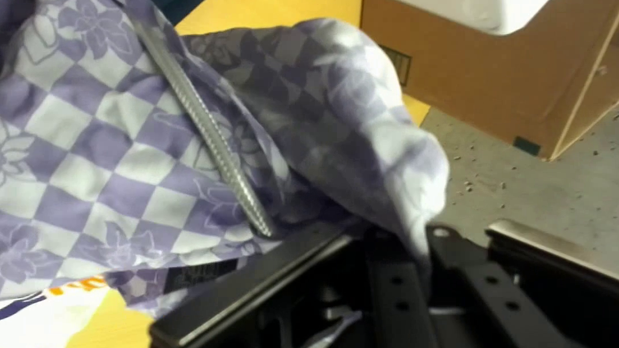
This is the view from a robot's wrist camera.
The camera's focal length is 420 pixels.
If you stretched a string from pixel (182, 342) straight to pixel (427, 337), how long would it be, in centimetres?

4.8 cm

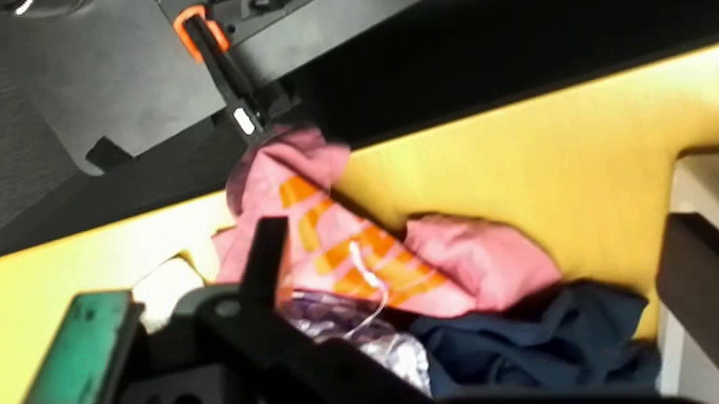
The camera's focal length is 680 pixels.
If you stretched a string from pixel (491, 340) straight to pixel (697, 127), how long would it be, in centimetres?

21.9 cm

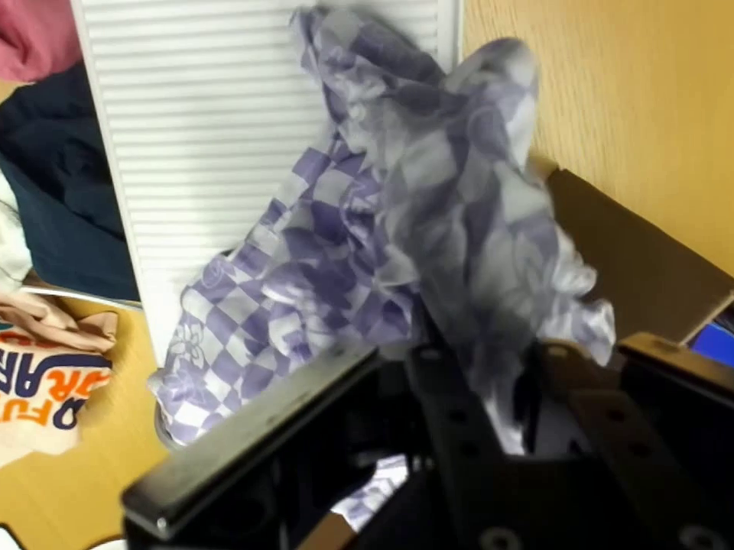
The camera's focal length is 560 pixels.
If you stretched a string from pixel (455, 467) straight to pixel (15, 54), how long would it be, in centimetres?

51.6 cm

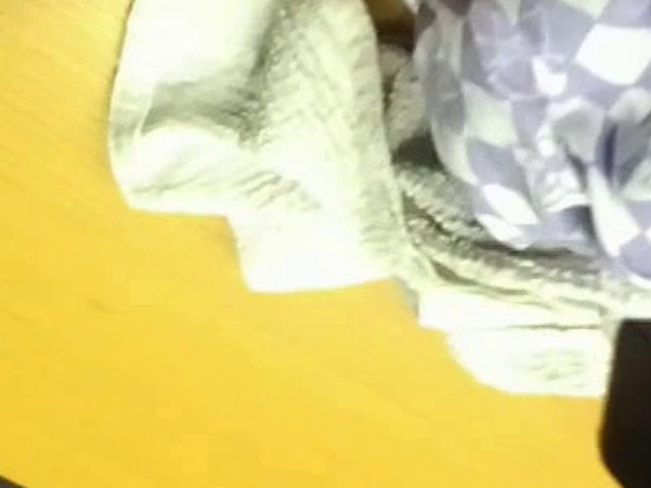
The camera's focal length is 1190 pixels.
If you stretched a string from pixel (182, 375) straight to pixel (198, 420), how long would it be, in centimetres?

3.1 cm

